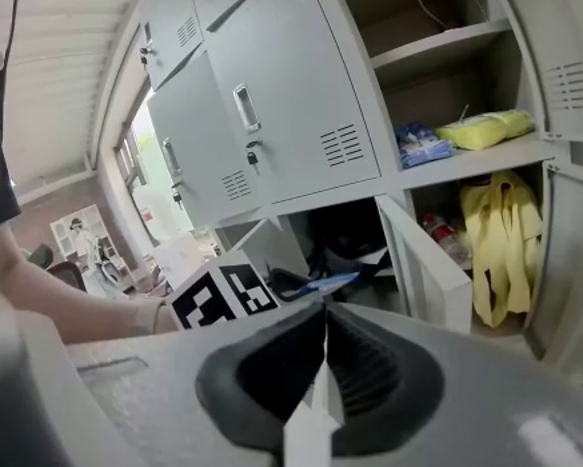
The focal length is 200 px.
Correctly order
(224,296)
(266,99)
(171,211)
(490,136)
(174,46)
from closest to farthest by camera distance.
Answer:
(224,296), (490,136), (266,99), (174,46), (171,211)

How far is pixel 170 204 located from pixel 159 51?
128.9 centimetres

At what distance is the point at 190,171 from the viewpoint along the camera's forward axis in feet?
1.713

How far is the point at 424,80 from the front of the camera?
1.430ft

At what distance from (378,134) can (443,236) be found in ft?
0.903

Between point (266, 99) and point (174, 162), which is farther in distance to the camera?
point (174, 162)

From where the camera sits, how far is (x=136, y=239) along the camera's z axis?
319.8 centimetres

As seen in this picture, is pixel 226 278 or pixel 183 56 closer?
pixel 226 278

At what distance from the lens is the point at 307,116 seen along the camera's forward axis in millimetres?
328

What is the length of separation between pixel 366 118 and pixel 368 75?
70 millimetres

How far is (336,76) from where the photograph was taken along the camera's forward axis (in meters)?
0.266

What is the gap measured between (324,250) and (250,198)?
0.751 ft

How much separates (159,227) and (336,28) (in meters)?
1.714

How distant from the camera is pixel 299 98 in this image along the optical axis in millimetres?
317

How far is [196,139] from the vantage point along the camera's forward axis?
18.75 inches

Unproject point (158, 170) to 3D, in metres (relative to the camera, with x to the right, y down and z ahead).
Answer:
(-1.802, -0.788, 2.415)

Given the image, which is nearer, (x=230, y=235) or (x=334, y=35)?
(x=334, y=35)

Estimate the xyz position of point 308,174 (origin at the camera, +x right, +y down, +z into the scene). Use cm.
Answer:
(3.3, -11.7, 38.5)

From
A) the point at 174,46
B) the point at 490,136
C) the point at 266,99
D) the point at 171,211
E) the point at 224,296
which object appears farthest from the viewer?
the point at 171,211

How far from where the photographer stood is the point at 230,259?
181 millimetres

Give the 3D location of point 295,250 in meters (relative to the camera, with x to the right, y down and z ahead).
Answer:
(0.010, 0.044, 0.533)

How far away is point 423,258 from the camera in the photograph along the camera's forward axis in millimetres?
144

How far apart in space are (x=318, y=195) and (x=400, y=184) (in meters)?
0.162
